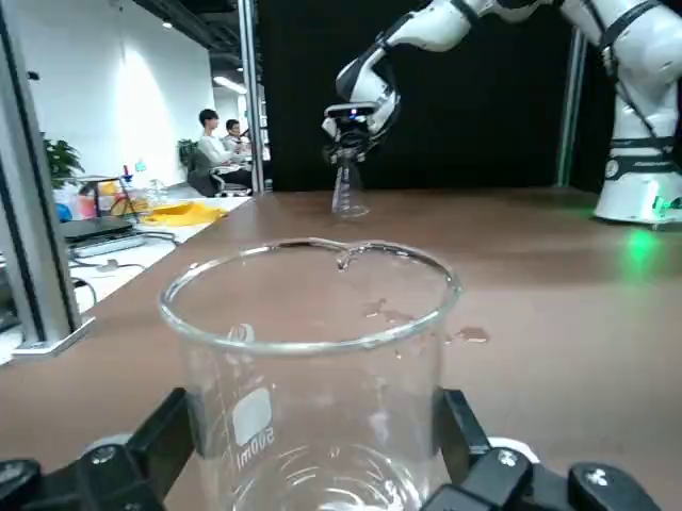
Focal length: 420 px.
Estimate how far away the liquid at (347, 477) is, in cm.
15.7
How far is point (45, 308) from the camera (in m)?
0.416
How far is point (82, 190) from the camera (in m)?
1.078
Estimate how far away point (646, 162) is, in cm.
87.6
